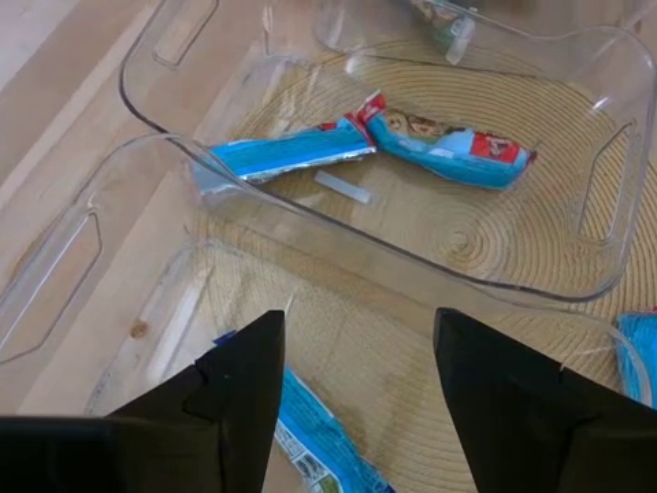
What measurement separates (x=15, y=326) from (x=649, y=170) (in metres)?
0.473

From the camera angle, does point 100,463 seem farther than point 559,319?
No

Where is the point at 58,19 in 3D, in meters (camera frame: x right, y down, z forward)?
(-0.217, -0.182, 0.343)

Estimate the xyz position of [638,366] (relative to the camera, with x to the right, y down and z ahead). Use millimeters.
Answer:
(196, 76, 288)

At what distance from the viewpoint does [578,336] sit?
308 millimetres

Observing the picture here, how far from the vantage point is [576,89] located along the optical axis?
38.0cm

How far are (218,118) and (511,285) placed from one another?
0.796 feet

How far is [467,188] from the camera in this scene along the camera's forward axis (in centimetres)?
33.2

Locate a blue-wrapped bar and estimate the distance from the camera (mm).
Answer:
[322, 438], 240 mm

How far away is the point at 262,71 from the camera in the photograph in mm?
348

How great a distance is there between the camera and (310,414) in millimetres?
244

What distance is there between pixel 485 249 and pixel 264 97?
7.83 inches

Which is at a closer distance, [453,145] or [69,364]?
[69,364]

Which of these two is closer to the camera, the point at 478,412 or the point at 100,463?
the point at 100,463

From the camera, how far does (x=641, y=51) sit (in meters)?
0.406

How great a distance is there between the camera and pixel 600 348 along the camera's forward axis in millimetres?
307

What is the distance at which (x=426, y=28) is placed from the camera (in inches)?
14.59

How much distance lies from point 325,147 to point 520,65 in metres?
0.201
